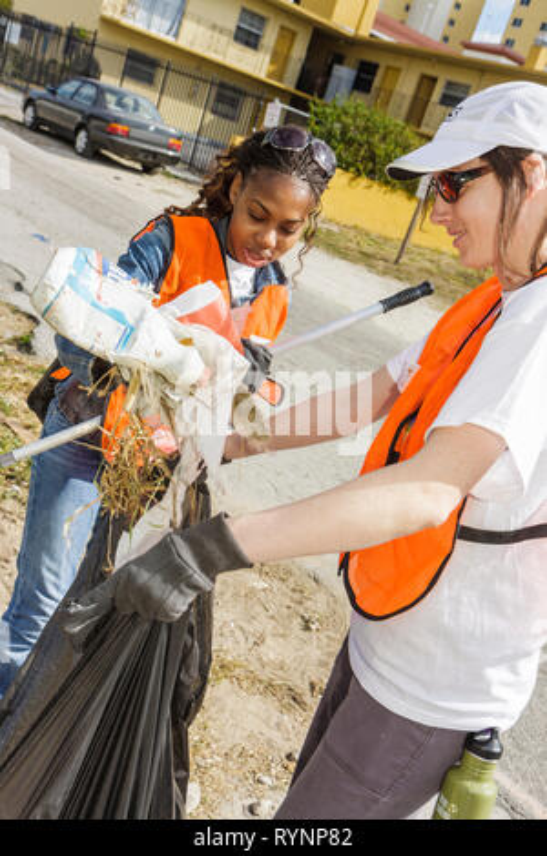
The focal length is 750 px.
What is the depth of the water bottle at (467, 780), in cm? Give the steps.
Edges: (473, 733), (462, 819)
True size ≈ 16.4 cm
Size in pixels = √((473 - 462)² + (819 - 733)²) = 87 px
Depth = focal length · true size / size in pixels = 750 · 16.4 / 87 = 141.4 cm
